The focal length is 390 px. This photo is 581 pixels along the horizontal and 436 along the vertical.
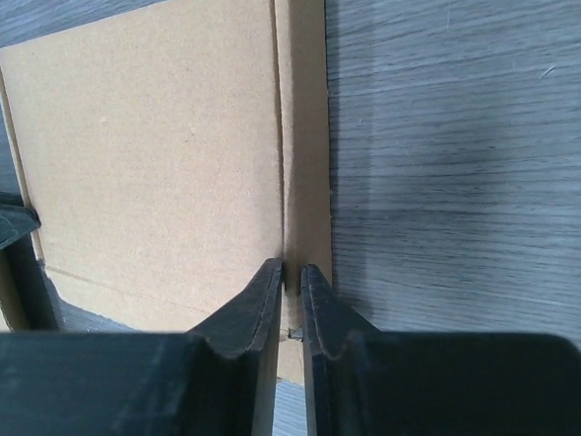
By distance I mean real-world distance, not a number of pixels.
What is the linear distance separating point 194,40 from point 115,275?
0.143 m

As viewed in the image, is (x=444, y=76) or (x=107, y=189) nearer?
(x=444, y=76)

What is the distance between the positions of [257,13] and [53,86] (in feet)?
0.462

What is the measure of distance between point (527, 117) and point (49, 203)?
26.1cm

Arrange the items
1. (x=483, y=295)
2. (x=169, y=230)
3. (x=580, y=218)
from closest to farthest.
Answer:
(x=580, y=218), (x=483, y=295), (x=169, y=230)

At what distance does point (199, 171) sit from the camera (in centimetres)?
17.3

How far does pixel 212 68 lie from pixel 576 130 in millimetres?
130

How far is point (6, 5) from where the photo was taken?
263mm

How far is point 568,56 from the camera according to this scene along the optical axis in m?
0.113

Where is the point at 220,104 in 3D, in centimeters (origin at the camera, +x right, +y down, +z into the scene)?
(-2.8, -4.6, 15.9)

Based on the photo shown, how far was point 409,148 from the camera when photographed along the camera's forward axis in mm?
144

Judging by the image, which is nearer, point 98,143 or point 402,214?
point 402,214

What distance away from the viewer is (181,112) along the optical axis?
0.562 feet

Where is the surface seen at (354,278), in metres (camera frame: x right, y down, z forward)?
(0.028, 0.026, 0.169)

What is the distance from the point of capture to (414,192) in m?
0.147

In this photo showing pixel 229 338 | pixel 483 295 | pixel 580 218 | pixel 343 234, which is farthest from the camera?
pixel 343 234

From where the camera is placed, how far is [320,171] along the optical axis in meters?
0.158

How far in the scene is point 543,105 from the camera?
0.119m

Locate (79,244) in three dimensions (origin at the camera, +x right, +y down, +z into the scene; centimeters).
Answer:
(-13.0, 1.7, 24.0)

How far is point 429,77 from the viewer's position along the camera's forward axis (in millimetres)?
135

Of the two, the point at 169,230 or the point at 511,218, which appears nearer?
the point at 511,218

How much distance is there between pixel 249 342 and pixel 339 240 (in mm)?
100
